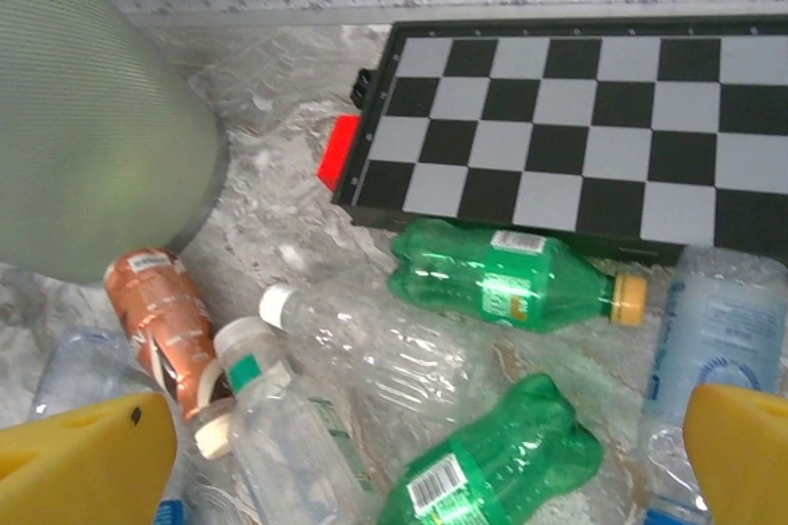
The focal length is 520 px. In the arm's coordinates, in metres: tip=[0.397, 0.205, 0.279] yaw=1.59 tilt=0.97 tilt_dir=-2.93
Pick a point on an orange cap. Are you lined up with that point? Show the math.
Orange cap: at (631, 289)
Going straight down, the gripper lands at: (541, 471)
Offset right in the image ≈ 0.063 m
Offset up in the image ≈ 0.094 m
Image right, in the arm's axes = (cos(yaw), sin(yaw)) = (cos(1.59), sin(1.59)) = (-0.019, 1.000)
Image up, in the arm's axes = (-sin(yaw), cos(yaw)) = (-1.000, -0.019)
Move = offset right * image right + offset up * image up = 0.063 * (-0.019, 1.000) + 0.094 * (-1.000, -0.019) = (-0.095, 0.061) m
Target = tip + move = (0.397, 0.205) + (-0.095, 0.061) = (0.302, 0.266) m
Length of the move = sqrt((-0.095)^2 + 0.061^2) = 0.113 m
Lined up (within 0.02 m)? 0.113 >= 0.02, so no
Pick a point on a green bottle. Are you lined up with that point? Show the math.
Green bottle: at (516, 279)
Going straight down, the gripper lands at: (541, 471)
Offset right in the image ≈ -0.001 m
Offset up in the image ≈ 0.102 m
Image right, in the arm's axes = (cos(yaw), sin(yaw)) = (cos(1.59), sin(1.59)) = (-0.019, 1.000)
Image up, in the arm's axes = (-sin(yaw), cos(yaw)) = (-1.000, -0.019)
Move = offset right * image right + offset up * image up = -0.001 * (-0.019, 1.000) + 0.102 * (-1.000, -0.019) = (-0.102, -0.003) m
Target = tip + move = (0.397, 0.205) + (-0.102, -0.003) = (0.295, 0.202) m
Length of the move = sqrt((-0.102)^2 + (-0.003)^2) = 0.102 m
Lined up (within 0.02 m)? 0.102 >= 0.02, so no
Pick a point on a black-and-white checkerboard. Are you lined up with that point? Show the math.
Black-and-white checkerboard: at (631, 135)
Going straight down, the gripper lands at: (541, 471)
Offset right in the image ≈ 0.084 m
Offset up in the image ≈ 0.200 m
Image right, in the arm's axes = (cos(yaw), sin(yaw)) = (cos(1.59), sin(1.59)) = (-0.019, 1.000)
Image up, in the arm's axes = (-sin(yaw), cos(yaw)) = (-1.000, -0.019)
Move = offset right * image right + offset up * image up = 0.084 * (-0.019, 1.000) + 0.200 * (-1.000, -0.019) = (-0.202, 0.080) m
Target = tip + move = (0.397, 0.205) + (-0.202, 0.080) = (0.195, 0.285) m
Length of the move = sqrt((-0.202)^2 + 0.080^2) = 0.217 m
Lined up (within 0.02 m)? 0.217 >= 0.02, so no
